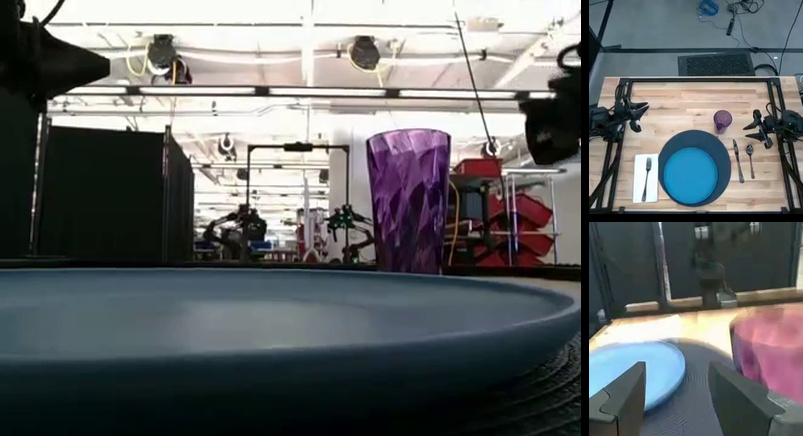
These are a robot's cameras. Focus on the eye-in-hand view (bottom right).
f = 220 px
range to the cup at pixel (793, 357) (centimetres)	16.7
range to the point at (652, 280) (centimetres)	151.2
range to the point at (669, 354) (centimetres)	46.4
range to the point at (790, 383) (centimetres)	17.4
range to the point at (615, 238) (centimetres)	140.1
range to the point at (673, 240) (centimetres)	143.0
